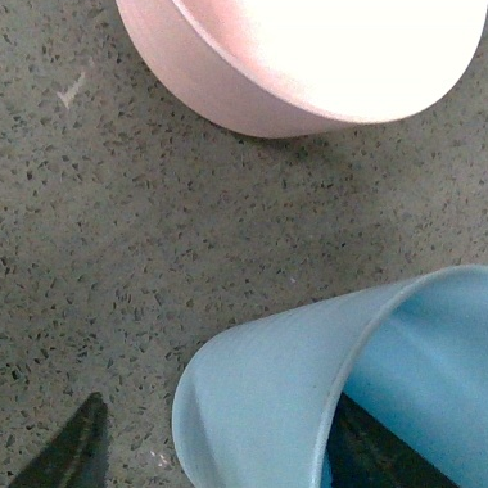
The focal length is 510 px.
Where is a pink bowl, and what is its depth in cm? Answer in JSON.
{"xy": [303, 53], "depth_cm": 17.9}
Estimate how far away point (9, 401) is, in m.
0.134
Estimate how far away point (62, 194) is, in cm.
14.5
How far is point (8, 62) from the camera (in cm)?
14.3
